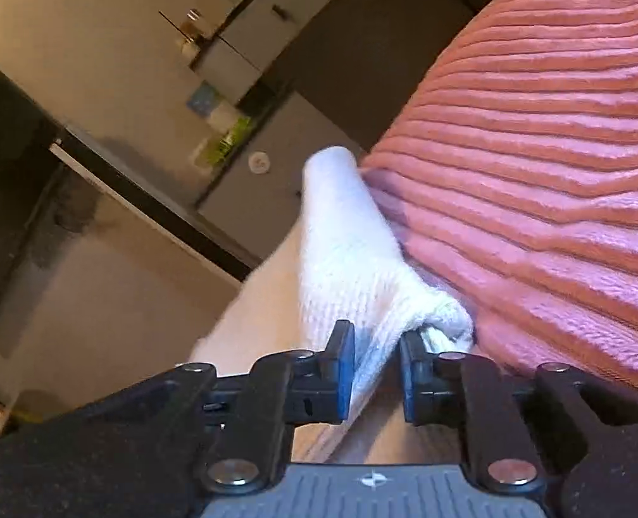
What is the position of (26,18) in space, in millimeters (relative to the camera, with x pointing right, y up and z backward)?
(-1012, 765, -1208)

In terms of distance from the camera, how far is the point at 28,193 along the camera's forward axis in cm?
139.2

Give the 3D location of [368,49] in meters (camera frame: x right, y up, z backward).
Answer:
(0.156, 0.708, -1.483)

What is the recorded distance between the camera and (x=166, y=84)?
1374 mm

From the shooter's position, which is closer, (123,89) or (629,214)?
(629,214)

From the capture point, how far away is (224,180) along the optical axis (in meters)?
1.148

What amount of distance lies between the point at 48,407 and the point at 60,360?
0.837 ft

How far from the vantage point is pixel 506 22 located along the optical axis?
0.860 feet

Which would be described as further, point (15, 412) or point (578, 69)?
point (15, 412)

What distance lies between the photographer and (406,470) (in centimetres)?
6.1

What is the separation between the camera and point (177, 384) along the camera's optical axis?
0.284 feet

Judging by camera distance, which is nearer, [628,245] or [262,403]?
[262,403]

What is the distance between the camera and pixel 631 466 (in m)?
0.050

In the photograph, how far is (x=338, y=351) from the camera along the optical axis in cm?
10.7

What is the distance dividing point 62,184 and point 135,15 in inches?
24.85

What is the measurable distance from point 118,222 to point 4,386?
935 mm

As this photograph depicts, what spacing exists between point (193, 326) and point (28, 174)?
2.718 feet

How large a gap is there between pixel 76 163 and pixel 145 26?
1.592 ft

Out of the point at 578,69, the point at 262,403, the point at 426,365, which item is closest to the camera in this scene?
the point at 262,403

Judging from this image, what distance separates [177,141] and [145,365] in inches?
34.64

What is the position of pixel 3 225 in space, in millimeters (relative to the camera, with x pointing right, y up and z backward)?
(-1126, 92, -1399)

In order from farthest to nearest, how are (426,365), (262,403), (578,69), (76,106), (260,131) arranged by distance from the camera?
(76,106) → (260,131) → (578,69) → (426,365) → (262,403)

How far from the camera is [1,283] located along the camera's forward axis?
1.454 metres
